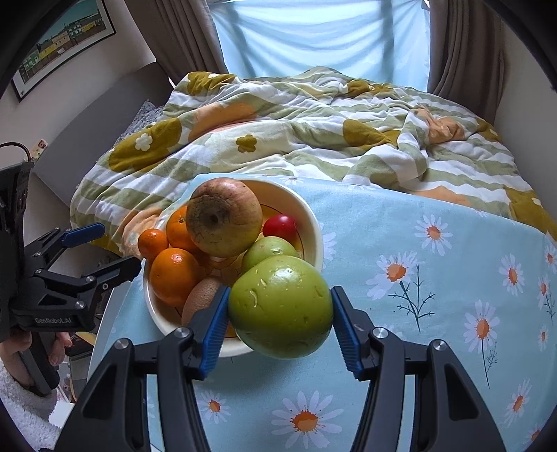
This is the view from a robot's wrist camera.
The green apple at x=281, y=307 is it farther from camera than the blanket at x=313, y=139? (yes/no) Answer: No
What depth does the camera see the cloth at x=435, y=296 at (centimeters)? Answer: 17.1 cm
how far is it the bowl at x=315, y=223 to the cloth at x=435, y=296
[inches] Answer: 5.9 in
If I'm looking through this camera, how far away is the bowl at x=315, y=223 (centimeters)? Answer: 20.1 cm
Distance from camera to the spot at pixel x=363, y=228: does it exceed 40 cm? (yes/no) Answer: No
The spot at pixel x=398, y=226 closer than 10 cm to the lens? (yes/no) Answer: No
